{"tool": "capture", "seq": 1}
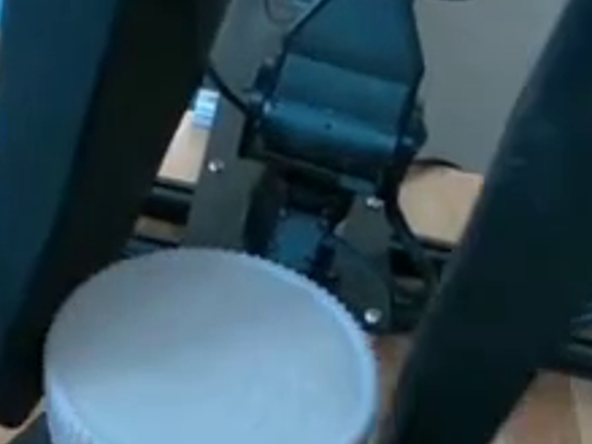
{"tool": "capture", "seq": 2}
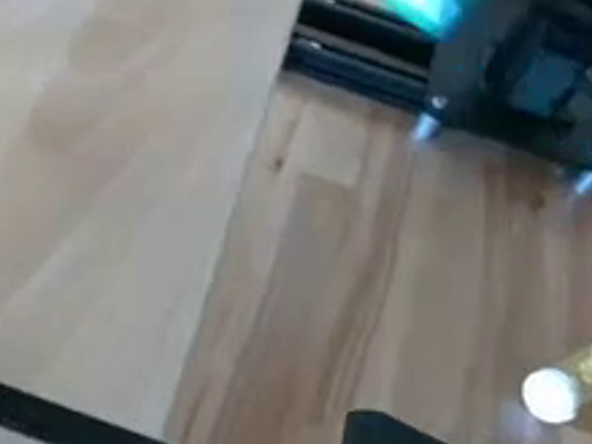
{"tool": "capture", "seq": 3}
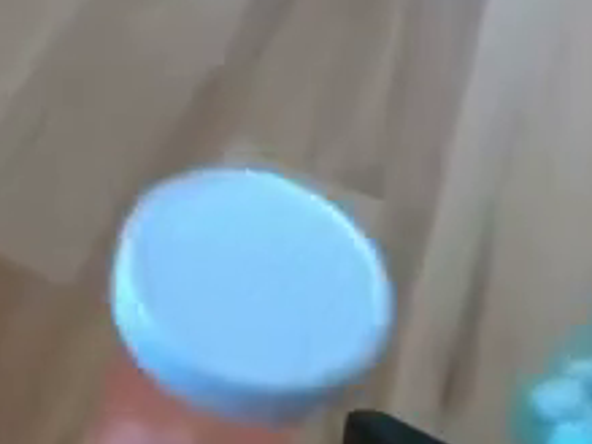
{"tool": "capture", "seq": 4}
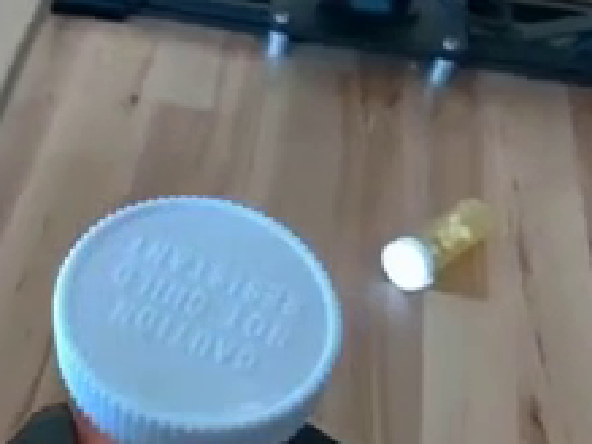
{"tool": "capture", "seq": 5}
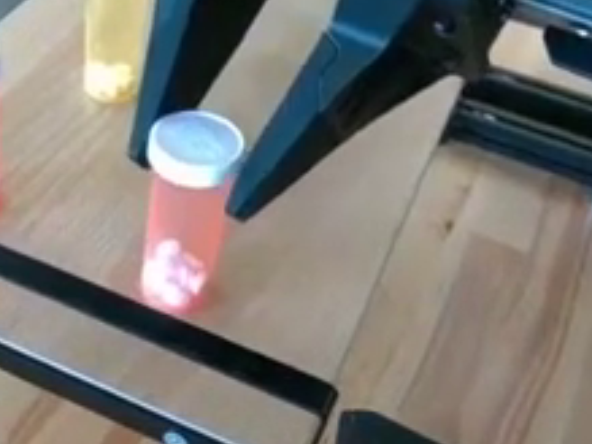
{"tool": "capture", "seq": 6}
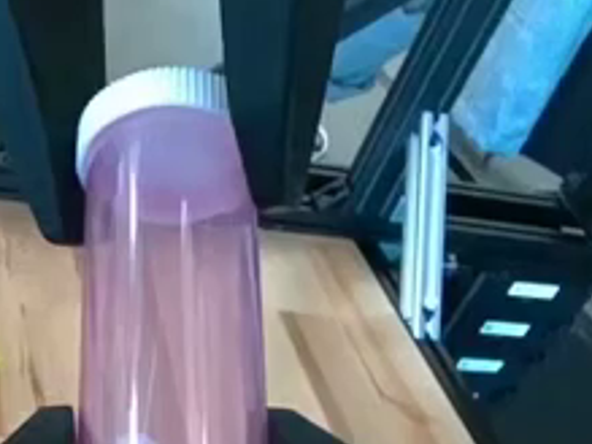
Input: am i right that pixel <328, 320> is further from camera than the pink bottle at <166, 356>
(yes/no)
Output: Yes
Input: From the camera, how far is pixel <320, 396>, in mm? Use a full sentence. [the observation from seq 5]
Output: In camera coordinates, pixel <320, 396> has a depth of 223 millimeters.
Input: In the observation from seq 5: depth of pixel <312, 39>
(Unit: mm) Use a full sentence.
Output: Pixel <312, 39> sits 407 millimeters from the camera.
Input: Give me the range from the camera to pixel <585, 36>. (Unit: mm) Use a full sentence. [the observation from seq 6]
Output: In camera coordinates, pixel <585, 36> has a depth of 2906 millimeters.
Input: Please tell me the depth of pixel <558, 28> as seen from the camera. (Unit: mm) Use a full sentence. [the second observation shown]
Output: Pixel <558, 28> has a depth from the camera of 573 millimeters.
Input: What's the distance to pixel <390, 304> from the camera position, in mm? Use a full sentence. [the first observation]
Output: The depth of pixel <390, 304> is 532 millimeters.
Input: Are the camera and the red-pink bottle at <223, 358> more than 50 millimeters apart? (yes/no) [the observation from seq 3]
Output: Yes
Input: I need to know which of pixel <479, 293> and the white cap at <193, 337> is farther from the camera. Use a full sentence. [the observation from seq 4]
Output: Between pixel <479, 293> and the white cap at <193, 337>, the one lying at greater depth is pixel <479, 293>.
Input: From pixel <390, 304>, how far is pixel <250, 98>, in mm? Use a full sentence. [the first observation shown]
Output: The estimated distance from pixel <250, 98> to pixel <390, 304> is 147 millimeters.
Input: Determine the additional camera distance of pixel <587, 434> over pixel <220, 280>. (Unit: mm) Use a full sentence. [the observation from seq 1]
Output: With pixel <220, 280> set to zero depth, pixel <587, 434> sits at 436 millimeters.
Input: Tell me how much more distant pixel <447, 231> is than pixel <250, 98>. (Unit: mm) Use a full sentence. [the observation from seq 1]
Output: Measured from the camera, pixel <447, 231> sits behind pixel <250, 98> by 144 millimeters.
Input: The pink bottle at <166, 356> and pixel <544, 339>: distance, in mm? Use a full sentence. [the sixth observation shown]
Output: Between the pink bottle at <166, 356> and pixel <544, 339>, the distance is 747 millimeters.
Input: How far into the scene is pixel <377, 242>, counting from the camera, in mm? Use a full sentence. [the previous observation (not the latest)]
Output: The image puts pixel <377, 242> at a depth of 319 millimeters.
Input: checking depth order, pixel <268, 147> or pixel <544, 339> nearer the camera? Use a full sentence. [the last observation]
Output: Measured from the camera, the closer of pixel <268, 147> and pixel <544, 339> is pixel <268, 147>.
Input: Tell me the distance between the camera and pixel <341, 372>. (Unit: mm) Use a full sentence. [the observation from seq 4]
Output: The distance between the lens and pixel <341, 372> is 431 millimeters.
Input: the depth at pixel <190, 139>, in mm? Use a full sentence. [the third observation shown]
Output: Pixel <190, 139> lies at roughly 186 millimeters from the camera.
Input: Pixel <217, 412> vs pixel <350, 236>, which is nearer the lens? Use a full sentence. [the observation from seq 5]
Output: From the camera's viewpoint, the closer of pixel <217, 412> and pixel <350, 236> is pixel <217, 412>.
